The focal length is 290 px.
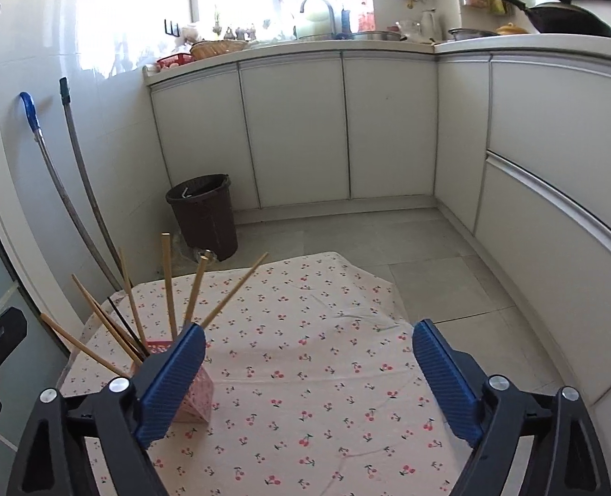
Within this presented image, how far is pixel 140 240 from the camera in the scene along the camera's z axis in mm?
928

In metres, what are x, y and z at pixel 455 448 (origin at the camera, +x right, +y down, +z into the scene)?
(0.179, 0.240, 0.241)

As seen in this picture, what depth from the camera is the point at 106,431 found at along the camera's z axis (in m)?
0.046

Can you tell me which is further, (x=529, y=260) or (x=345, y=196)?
(x=345, y=196)

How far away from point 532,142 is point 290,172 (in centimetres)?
92.5

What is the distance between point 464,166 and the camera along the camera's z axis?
906mm

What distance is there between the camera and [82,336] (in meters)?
0.453

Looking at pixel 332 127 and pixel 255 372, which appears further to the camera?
pixel 332 127

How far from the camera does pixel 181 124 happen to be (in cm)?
103.9

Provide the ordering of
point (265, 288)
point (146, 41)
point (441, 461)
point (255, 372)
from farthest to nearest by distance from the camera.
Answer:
point (146, 41) > point (265, 288) > point (255, 372) > point (441, 461)

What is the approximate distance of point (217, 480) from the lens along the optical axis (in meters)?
0.238

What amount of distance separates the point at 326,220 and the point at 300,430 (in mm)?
1071

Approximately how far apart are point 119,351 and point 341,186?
105.2 centimetres

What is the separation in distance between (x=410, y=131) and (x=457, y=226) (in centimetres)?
45.5

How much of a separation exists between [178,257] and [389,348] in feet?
2.902

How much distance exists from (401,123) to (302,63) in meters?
0.470

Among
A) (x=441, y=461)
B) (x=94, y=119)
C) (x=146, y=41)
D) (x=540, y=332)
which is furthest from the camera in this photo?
(x=146, y=41)

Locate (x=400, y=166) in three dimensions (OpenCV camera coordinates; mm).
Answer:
(413, -358, 1166)

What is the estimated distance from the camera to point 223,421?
312mm

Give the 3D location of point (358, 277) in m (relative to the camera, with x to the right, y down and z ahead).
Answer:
(0.104, 0.059, 0.553)

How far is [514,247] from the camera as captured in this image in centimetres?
67.1

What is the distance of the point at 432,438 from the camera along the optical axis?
0.847 feet
